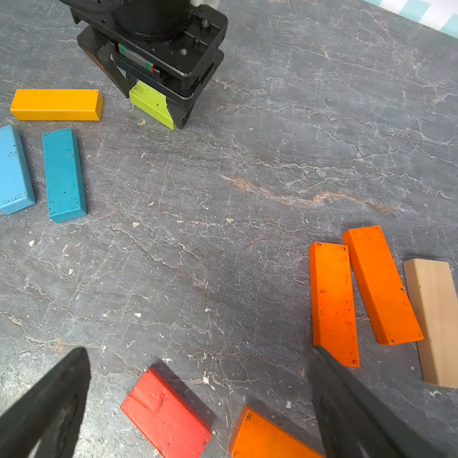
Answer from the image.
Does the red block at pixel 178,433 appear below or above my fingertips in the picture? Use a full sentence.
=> The red block at pixel 178,433 appears below the fingertips in the picture.
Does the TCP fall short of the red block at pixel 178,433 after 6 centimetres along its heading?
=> no
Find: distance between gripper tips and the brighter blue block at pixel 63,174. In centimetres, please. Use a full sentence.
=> The distance separating the brighter blue block at pixel 63,174 from the fingertips is 21.9 centimetres.
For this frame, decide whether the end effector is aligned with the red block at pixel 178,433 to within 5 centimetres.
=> no
